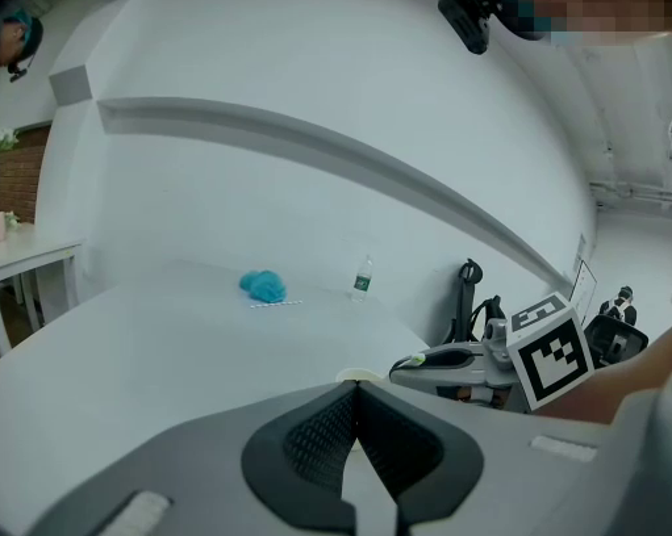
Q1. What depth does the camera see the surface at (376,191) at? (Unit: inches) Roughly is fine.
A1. Approximately 41 inches.

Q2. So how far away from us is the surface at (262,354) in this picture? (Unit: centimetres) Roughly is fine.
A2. I'd say 38 centimetres.

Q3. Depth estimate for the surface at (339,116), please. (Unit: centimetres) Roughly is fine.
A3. I'd estimate 80 centimetres.

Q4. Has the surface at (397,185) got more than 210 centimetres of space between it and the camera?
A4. No.

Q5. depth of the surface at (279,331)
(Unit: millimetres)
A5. Close to 479 millimetres.

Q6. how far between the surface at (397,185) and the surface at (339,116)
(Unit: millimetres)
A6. About 479 millimetres, straight-line.

